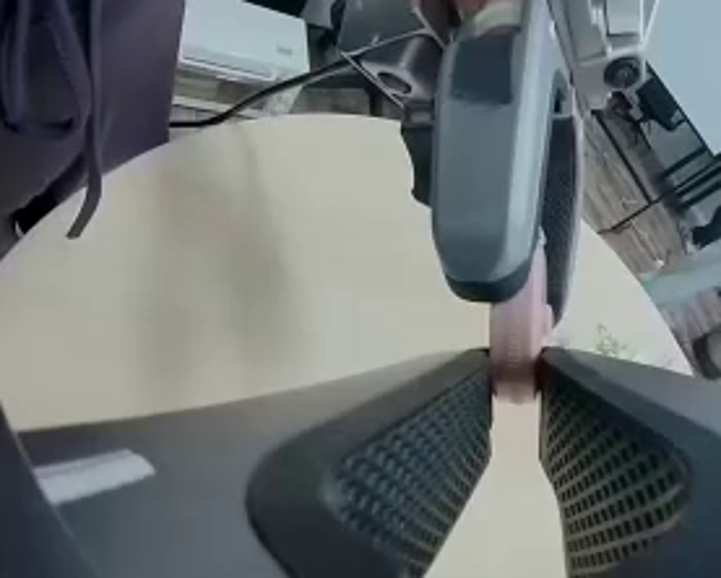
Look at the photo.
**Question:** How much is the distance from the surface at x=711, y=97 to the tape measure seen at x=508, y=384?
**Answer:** Roughly 219.7 cm in a straight line.

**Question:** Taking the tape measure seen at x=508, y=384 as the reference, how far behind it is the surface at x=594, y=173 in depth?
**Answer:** by 228.0 cm

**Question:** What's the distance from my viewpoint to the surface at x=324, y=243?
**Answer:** It's 40.0 cm away.

